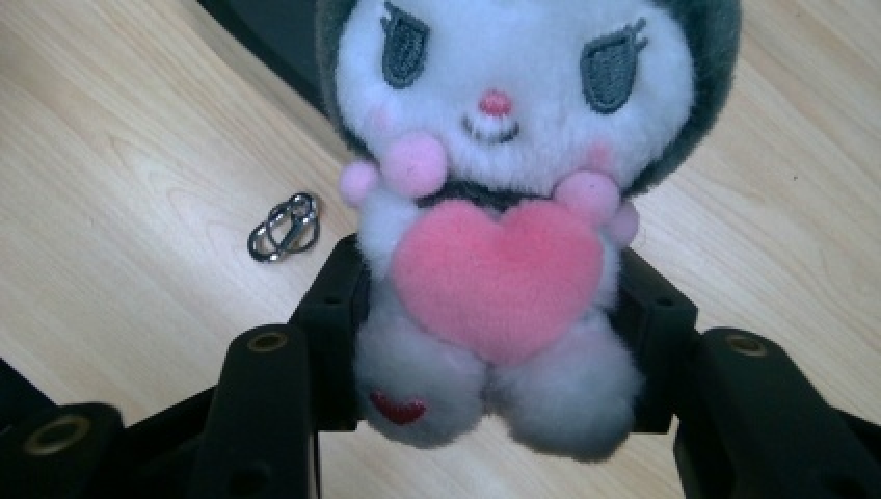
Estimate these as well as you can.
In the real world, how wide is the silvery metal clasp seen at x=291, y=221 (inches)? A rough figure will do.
1
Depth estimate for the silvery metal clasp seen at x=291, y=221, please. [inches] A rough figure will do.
10
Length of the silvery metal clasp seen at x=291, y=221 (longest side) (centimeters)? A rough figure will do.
5
